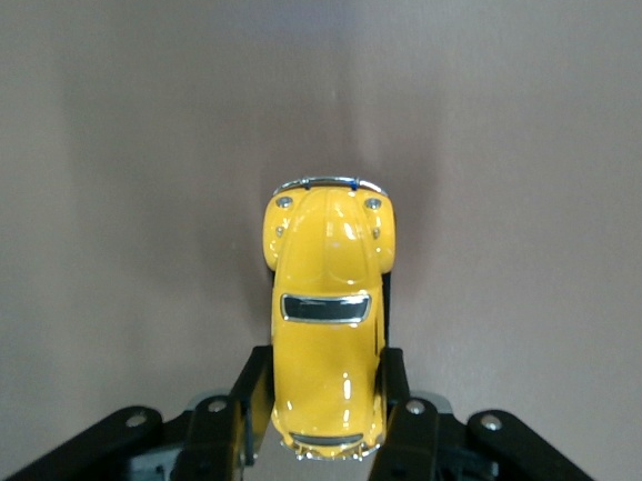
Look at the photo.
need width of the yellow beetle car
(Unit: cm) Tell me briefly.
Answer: Looks like 4 cm.
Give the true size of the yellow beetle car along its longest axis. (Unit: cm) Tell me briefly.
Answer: 10 cm, roughly.
